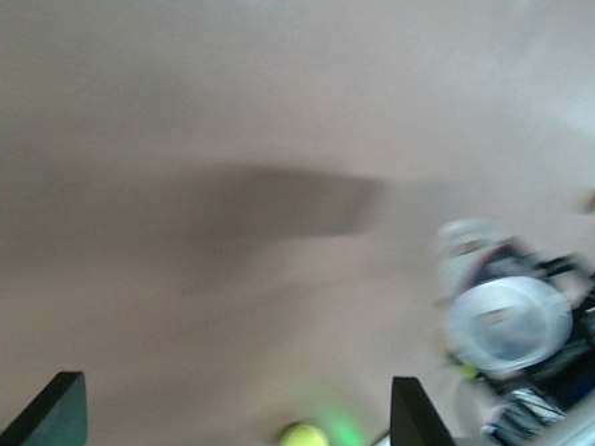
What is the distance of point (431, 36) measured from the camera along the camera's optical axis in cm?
54.1

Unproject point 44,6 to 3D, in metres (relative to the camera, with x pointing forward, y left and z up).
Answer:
(0.305, 0.155, 0.133)

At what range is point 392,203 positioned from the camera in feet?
2.162

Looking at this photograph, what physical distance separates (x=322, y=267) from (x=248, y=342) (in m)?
0.127

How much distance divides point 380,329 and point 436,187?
252 mm

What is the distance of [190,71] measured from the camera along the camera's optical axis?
0.389 m

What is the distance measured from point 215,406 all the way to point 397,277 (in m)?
0.316

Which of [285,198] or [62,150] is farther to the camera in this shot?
[285,198]

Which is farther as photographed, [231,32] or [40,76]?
[231,32]

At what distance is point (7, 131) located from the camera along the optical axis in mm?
328

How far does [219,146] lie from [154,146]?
0.062 m

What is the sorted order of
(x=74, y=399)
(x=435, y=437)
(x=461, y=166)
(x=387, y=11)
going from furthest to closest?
(x=461, y=166) → (x=387, y=11) → (x=74, y=399) → (x=435, y=437)

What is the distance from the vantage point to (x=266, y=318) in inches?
24.38

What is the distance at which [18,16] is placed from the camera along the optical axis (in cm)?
29.8

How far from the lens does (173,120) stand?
0.402 meters

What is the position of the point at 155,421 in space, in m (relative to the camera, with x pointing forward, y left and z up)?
(0.591, 0.163, -0.228)

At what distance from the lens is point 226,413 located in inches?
26.56
